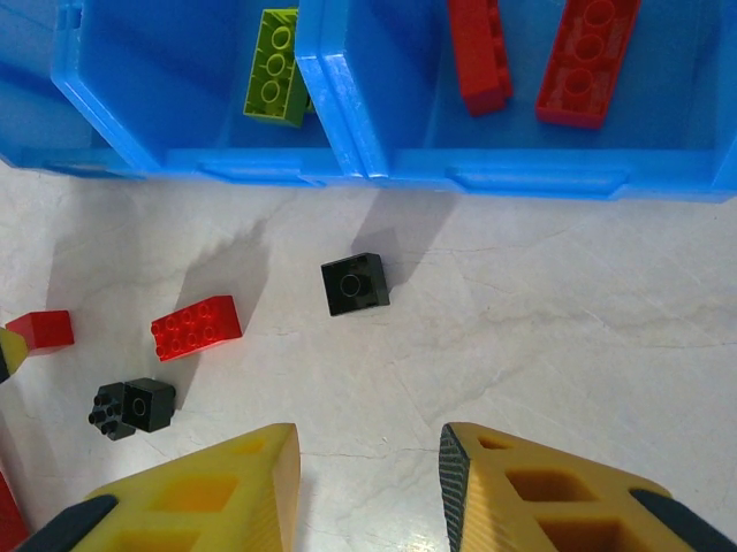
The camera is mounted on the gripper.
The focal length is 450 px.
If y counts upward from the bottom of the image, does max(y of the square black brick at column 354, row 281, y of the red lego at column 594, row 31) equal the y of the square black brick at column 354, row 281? no
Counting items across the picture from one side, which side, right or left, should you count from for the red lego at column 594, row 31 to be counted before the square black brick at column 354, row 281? right
